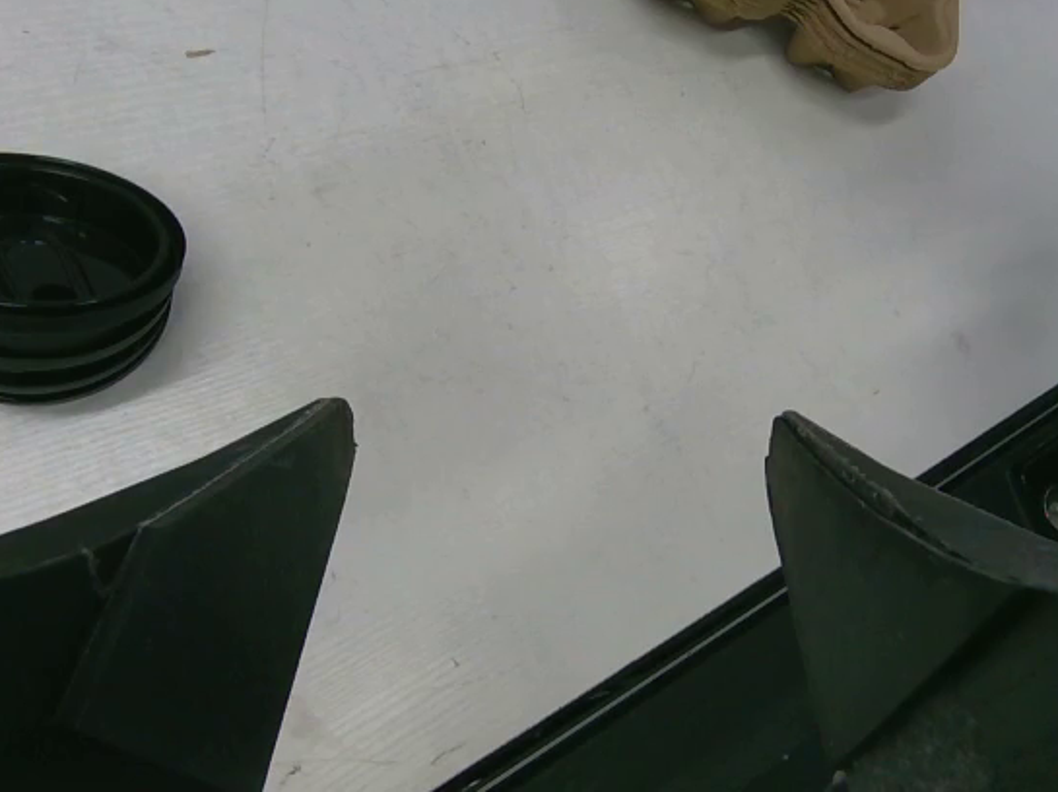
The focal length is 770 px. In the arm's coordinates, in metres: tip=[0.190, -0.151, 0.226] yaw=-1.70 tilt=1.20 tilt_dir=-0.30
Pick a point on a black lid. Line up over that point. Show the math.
Black lid: at (74, 257)
Going straight down, the gripper lands at: (384, 491)
Offset right in the picture ≈ -0.128 m
Offset up in the picture ≈ 0.080 m
Picture right, in the arm's axes = (cos(yaw), sin(yaw)) = (cos(-1.70), sin(-1.70)) = (-0.129, -0.992)
Picture up, in the arm's axes = (-sin(yaw), cos(yaw)) = (0.992, -0.129)
Move = offset right × picture right + offset up × picture up = -0.128 × (-0.129, -0.992) + 0.080 × (0.992, -0.129) = (0.096, 0.117) m
New position = tip + move = (0.190, -0.151) + (0.096, 0.117) = (0.286, -0.034) m
Distance to move = √(0.096² + 0.117²) = 0.151 m
Lined up to begin with (within 0.02 m)? 0.151 ≥ 0.02, so no
